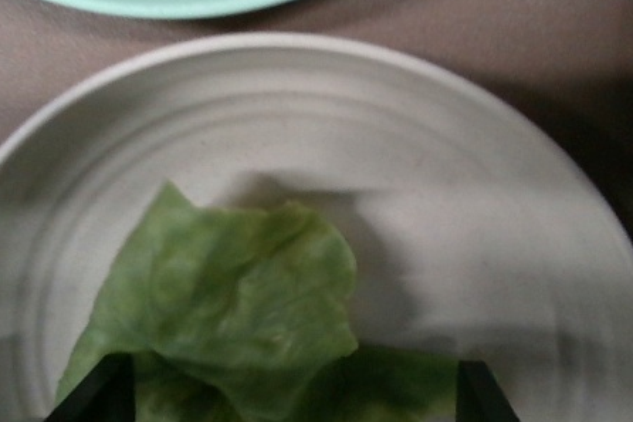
What is the current distance between the fingertips and the beige plate at [496, 201]?
=> 8.1 centimetres
Would you say the green lettuce leaf at [250, 358] is less than 7 centimetres from the gripper's fingertips? Yes or no?
=> Yes
